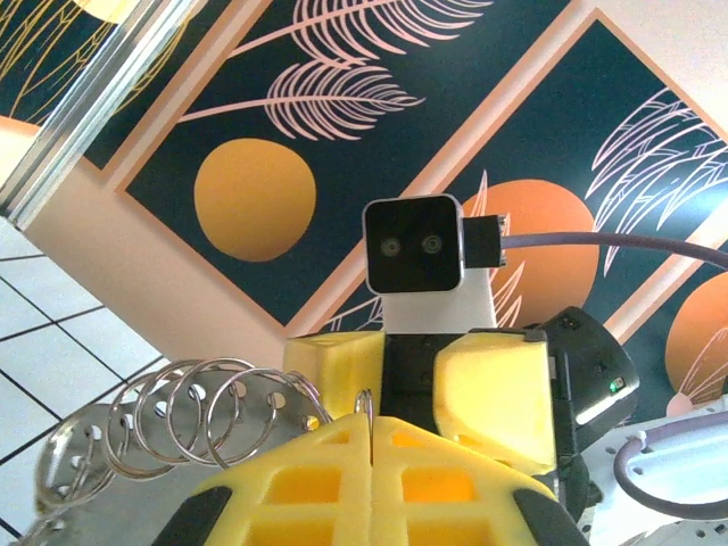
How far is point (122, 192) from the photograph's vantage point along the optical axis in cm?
65.3

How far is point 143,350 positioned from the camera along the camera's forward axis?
0.57 m

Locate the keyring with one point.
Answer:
(195,415)

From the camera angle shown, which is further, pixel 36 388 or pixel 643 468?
pixel 36 388

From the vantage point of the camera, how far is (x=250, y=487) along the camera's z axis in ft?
0.21

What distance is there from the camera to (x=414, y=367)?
185 millimetres

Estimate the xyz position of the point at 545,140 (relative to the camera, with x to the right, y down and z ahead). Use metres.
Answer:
(0.256, -0.189, 0.625)

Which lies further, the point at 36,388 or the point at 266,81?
the point at 266,81

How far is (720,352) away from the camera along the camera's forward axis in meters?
0.66

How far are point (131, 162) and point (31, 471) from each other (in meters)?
0.45

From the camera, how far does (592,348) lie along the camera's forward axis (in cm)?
23.3

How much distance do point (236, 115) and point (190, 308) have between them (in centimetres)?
29.0

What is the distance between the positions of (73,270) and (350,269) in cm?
41.7

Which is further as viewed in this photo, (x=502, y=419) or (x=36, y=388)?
(x=36, y=388)

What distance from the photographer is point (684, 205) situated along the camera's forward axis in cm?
63.1

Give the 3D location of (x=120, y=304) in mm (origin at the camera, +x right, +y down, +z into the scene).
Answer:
(-364, 43, 674)

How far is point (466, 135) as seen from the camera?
0.63 metres

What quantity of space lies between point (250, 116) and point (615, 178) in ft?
1.71
